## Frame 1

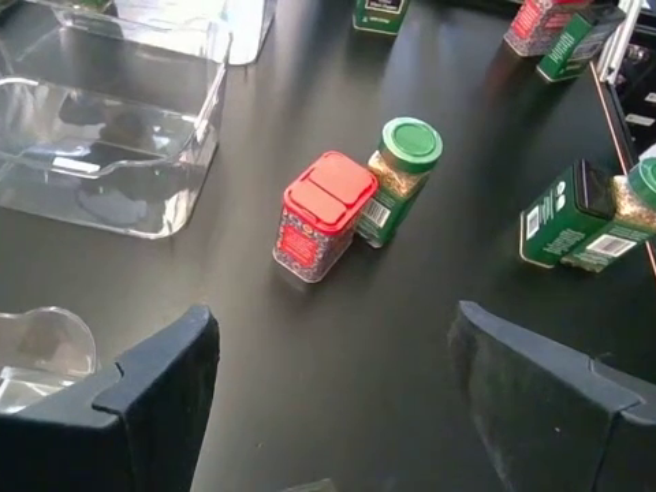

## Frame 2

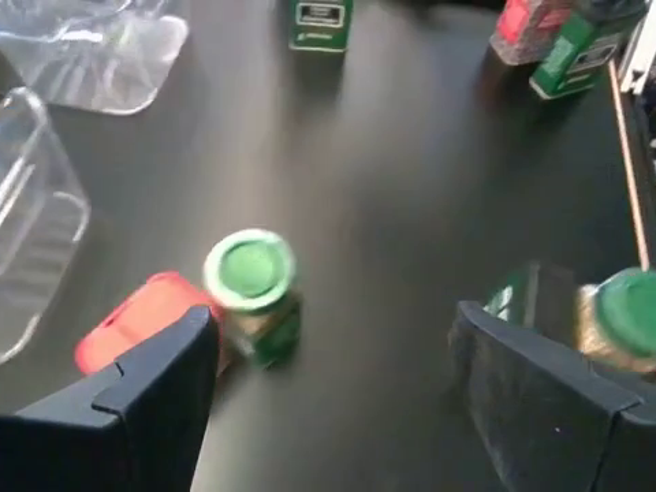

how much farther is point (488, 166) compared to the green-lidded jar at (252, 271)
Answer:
Approx. 18.8 centimetres.
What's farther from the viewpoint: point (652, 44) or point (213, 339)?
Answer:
Point (652, 44).
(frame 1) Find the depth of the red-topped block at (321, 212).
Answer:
Approx. 29.4 centimetres.
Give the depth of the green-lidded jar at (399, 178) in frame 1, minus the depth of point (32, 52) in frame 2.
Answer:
-10.2 centimetres.
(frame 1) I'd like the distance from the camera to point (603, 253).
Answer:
Approx. 39.7 centimetres.
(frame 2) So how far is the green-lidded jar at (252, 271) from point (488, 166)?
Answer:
Approx. 27.1 centimetres.
